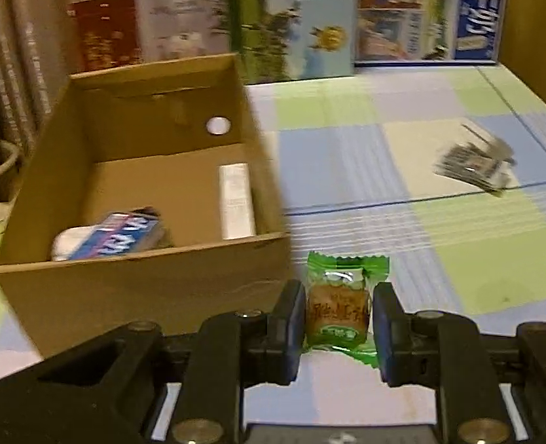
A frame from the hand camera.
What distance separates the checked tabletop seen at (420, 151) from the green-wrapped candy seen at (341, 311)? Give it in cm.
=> That's roughly 51.1 cm.
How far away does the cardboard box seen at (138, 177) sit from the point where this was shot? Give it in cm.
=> Maybe 59.4 cm.
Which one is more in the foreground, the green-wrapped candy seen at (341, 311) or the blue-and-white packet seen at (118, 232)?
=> The green-wrapped candy is nearer the lens.
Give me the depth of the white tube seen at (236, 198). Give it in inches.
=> The depth is 19.3 in.
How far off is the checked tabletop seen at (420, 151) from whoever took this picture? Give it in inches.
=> The depth is 24.0 in.
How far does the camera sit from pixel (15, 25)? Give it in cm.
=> The depth is 147.7 cm.
